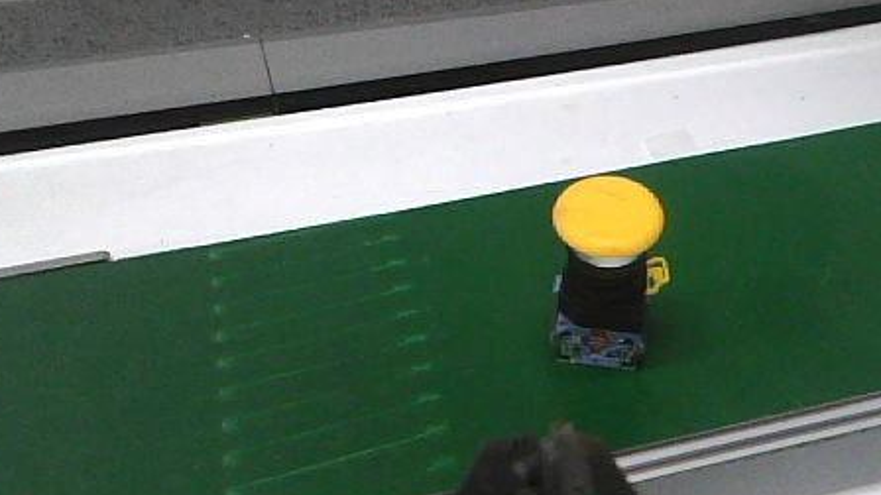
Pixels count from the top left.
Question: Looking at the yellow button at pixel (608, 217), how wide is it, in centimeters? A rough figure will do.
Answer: Around 4 cm

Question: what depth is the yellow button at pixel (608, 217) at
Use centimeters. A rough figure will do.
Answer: Around 33 cm

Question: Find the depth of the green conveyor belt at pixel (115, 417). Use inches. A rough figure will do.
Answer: Around 14 in

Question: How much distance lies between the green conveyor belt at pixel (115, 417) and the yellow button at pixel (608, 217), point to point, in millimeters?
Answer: Around 196 mm

